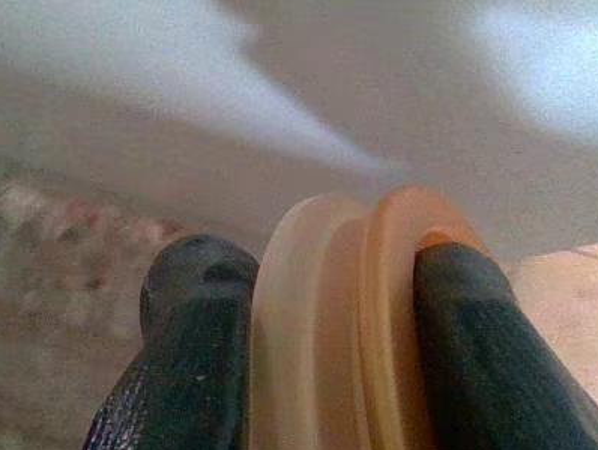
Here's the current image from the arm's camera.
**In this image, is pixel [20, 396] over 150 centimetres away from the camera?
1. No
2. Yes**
1.

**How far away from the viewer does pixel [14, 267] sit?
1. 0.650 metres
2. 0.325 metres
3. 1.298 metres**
1.

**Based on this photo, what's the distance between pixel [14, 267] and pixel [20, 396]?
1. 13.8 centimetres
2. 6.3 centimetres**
1.

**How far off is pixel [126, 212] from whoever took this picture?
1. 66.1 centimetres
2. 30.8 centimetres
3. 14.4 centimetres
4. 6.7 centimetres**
1.

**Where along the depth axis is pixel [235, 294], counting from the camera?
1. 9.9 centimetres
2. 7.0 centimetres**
2.

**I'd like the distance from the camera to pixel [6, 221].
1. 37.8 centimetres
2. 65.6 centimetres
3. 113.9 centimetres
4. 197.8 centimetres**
2.

